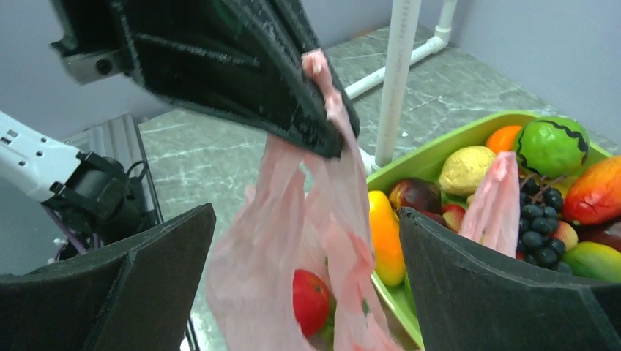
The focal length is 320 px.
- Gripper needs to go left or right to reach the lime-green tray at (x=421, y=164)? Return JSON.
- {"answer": "right"}
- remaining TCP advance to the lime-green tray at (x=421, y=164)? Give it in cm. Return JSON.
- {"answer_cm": 22.3}
